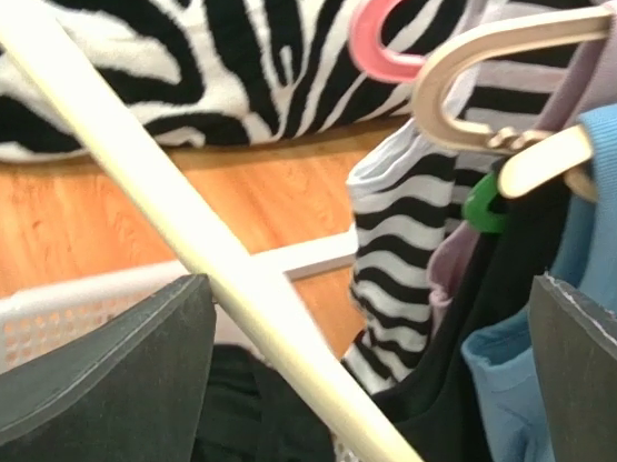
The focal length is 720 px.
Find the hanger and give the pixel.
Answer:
[126, 162]

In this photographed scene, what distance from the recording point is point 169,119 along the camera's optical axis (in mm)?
780

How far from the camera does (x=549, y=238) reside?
14.45 inches

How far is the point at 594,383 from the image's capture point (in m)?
0.103

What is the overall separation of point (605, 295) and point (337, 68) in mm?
539

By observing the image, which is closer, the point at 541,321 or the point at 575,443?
the point at 575,443

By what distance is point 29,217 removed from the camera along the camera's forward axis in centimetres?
73.2

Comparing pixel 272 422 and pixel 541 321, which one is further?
pixel 272 422

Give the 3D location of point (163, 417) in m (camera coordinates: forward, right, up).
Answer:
(0.118, -0.023, -0.030)

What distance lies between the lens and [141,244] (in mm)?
737

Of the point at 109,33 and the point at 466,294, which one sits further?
the point at 109,33

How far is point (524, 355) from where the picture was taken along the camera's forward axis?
390 millimetres

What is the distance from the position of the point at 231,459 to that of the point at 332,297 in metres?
0.260

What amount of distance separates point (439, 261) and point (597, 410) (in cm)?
34.9

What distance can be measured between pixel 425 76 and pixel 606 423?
0.794 feet

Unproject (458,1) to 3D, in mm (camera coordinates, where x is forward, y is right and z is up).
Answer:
(876, 189, 288)

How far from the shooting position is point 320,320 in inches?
28.36

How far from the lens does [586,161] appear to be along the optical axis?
12.10 inches
